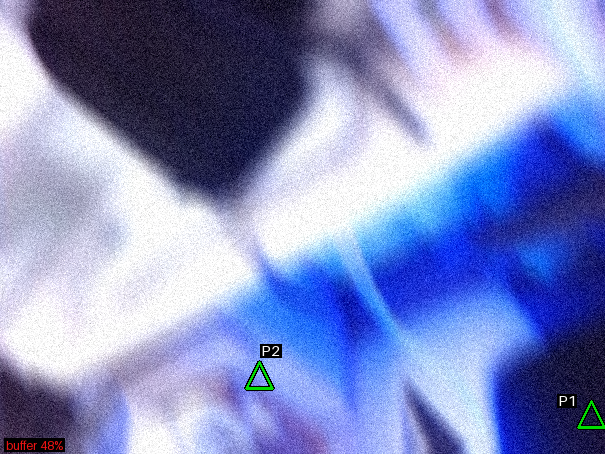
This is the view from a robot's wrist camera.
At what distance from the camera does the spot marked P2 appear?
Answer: Approximately 53.6 in.
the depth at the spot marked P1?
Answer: The depth is 19.2 in.
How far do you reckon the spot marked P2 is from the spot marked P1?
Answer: Estimated: 40.4 in.
